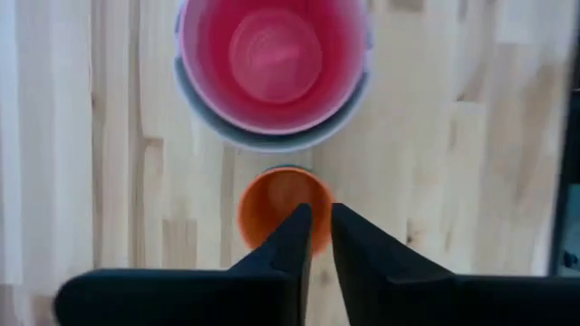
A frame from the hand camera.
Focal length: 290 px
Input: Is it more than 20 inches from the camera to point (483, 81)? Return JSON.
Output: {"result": false}
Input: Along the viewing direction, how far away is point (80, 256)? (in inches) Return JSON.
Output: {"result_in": 14.4}
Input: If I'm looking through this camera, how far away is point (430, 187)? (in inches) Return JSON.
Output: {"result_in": 14.4}
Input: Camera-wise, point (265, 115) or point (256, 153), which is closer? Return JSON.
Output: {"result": "point (265, 115)"}
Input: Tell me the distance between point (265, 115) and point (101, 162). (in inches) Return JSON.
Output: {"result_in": 9.2}
